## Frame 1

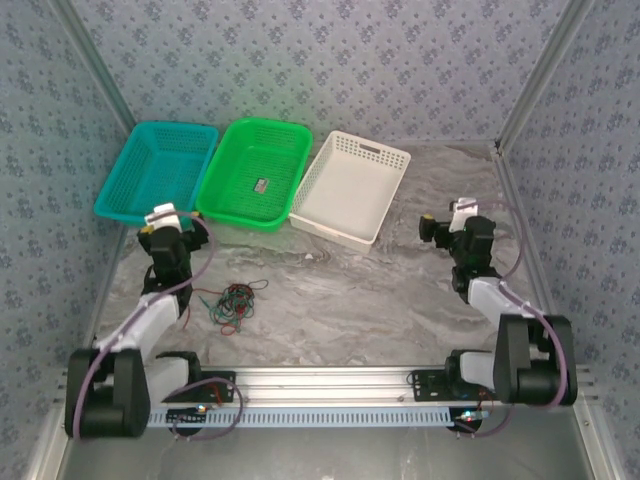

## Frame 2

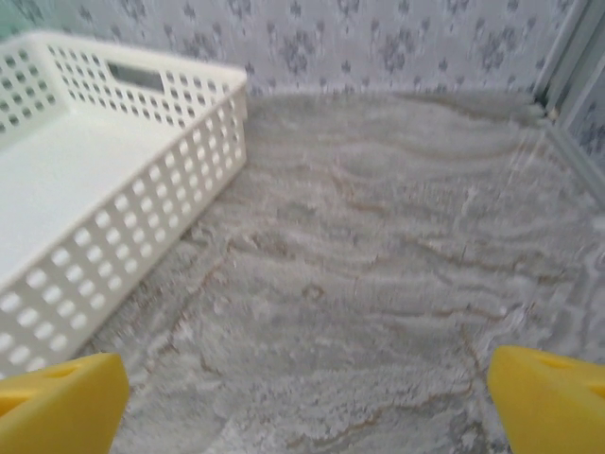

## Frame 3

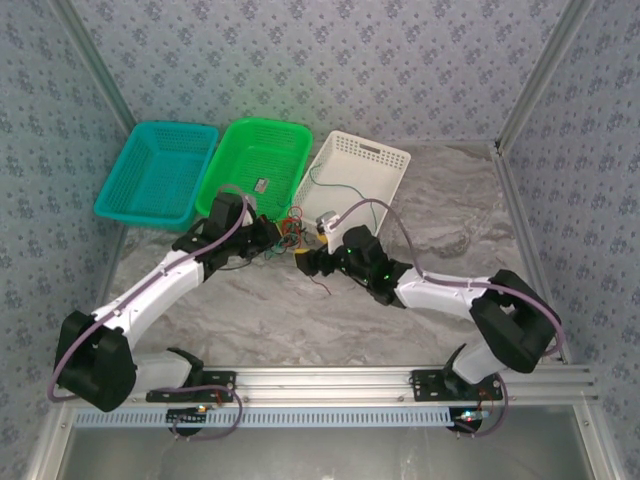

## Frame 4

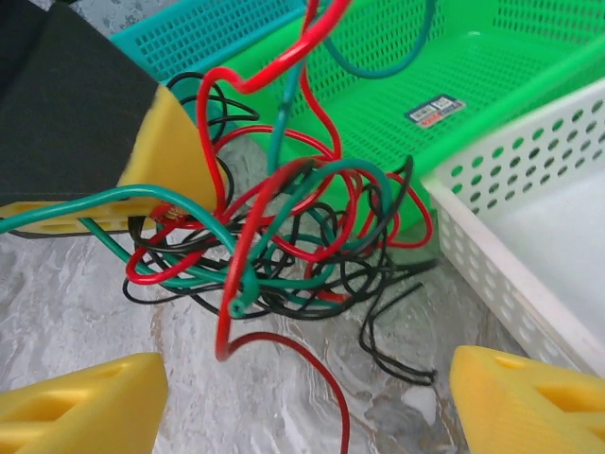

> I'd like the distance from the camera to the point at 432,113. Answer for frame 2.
0.396 m
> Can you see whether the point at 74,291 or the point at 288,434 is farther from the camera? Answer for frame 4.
the point at 74,291
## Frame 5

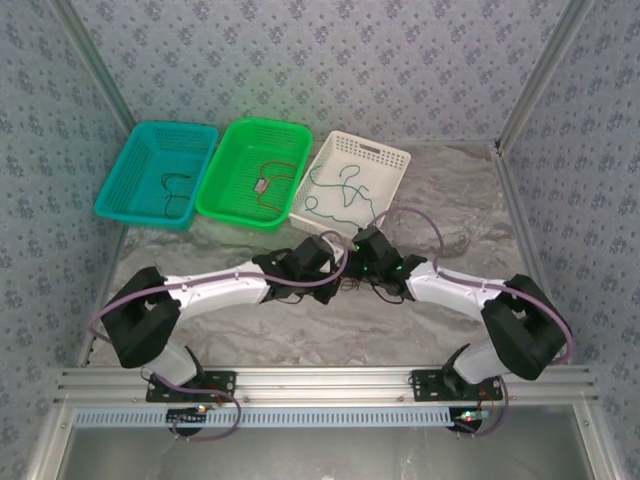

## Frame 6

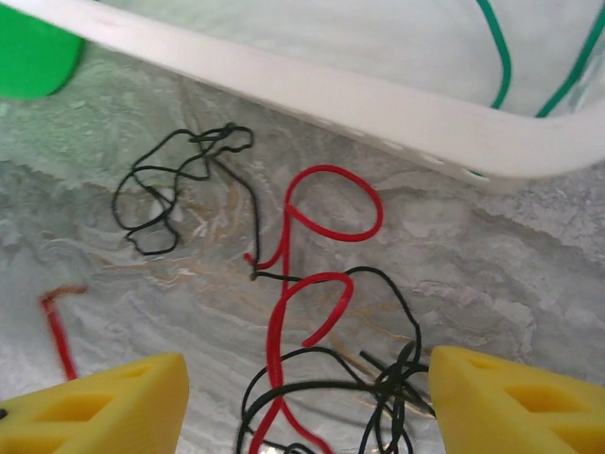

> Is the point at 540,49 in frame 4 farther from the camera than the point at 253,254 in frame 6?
yep
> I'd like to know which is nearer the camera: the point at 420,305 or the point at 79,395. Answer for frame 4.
the point at 79,395
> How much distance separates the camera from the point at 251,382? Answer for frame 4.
0.248 m
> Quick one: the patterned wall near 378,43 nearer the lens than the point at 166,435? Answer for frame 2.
nope
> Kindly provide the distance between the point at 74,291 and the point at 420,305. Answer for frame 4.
0.315 m
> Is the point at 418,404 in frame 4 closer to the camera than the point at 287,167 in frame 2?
yep
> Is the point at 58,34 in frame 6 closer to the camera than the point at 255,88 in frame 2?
yep
